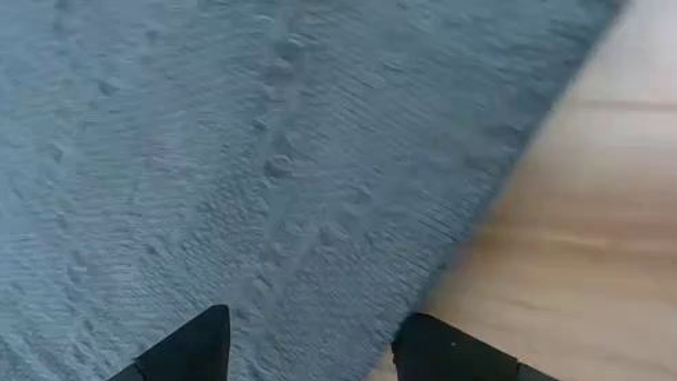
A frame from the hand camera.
<question>In the wrist view, how should the gripper be shifted to sit in line with the textured weave at x=123, y=163? Tell me briefly.</question>
<answer>Just 2.2 inches left and 1.3 inches up.</answer>
